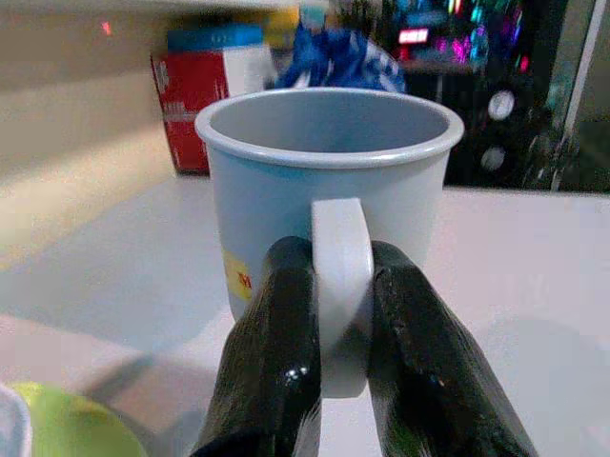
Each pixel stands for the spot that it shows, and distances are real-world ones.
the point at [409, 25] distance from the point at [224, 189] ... 102 cm.
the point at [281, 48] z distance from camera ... 77 cm.
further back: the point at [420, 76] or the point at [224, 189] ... The point at [420, 76].
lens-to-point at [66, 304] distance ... 37 cm.
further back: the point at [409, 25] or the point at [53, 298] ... The point at [409, 25].
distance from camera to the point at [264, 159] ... 9 cm.
